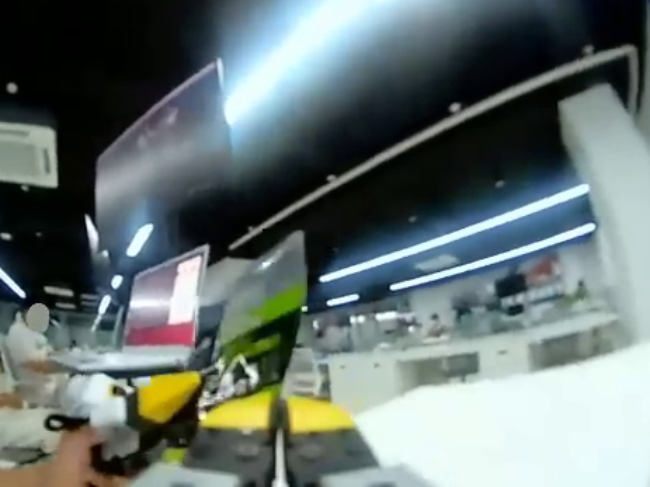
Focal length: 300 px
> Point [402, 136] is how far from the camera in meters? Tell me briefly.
Roughly 2.64 m.
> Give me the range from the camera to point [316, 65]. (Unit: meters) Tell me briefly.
That's 1.88 m.
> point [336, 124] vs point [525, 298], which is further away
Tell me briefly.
Point [525, 298] is the more distant one.
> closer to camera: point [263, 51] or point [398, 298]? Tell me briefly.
That's point [263, 51].
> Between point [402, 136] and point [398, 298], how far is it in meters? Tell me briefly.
Somewhere around 3.30 m.
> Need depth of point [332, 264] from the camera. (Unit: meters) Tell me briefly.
5.48 m.
